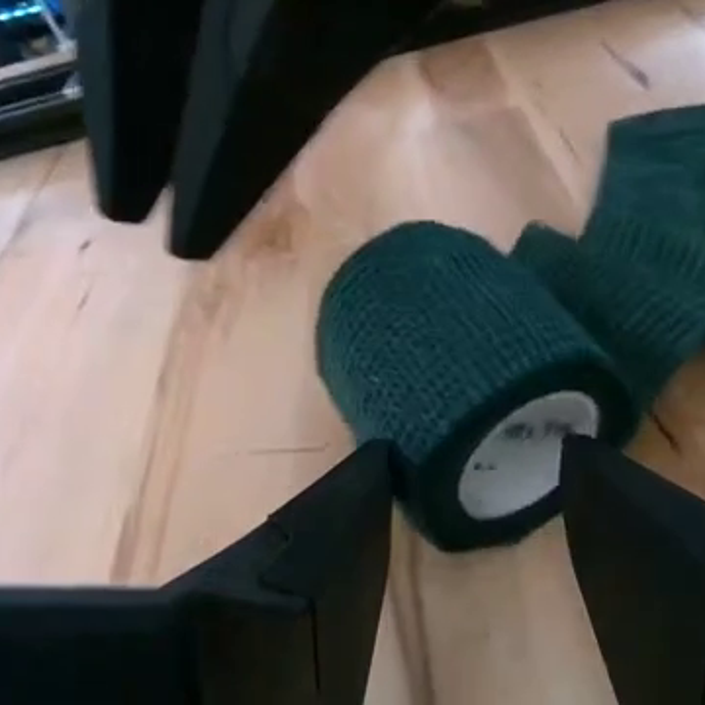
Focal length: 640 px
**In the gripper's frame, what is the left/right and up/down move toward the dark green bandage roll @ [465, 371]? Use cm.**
Left: 0.3 cm; up: 1.6 cm.

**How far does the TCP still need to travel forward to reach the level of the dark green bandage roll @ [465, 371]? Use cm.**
0.6 cm.

